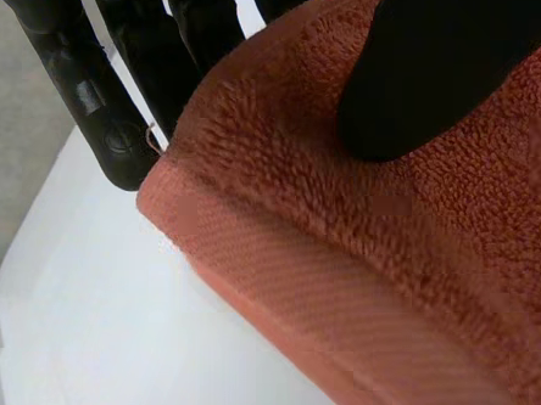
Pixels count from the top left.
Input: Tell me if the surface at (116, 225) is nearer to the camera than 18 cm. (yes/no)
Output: No.
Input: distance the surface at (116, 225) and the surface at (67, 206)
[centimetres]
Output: 14.2
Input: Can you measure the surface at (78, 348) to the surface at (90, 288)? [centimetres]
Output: 4.8
